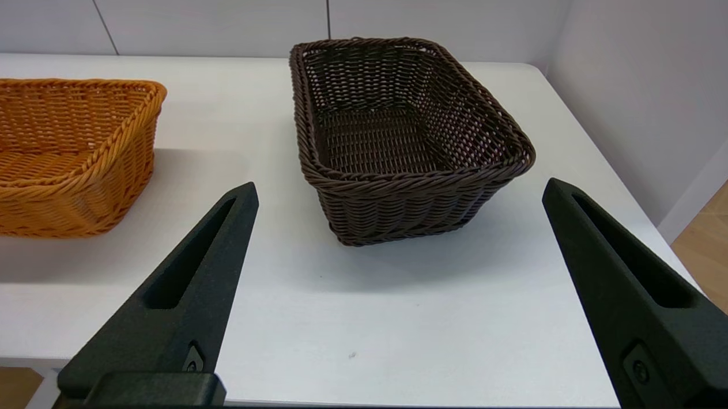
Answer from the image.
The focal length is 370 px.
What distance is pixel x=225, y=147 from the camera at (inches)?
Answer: About 20.0 in from the camera.
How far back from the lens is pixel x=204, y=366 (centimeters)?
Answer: 8.3 cm or so.
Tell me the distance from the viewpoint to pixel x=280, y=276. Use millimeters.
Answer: Roughly 348 mm.
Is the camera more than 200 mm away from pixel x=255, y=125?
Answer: Yes.
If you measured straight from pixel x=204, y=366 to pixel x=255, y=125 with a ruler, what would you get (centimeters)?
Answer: They're about 51.0 cm apart.
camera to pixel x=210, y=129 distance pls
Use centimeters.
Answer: Looks like 54.4 cm.
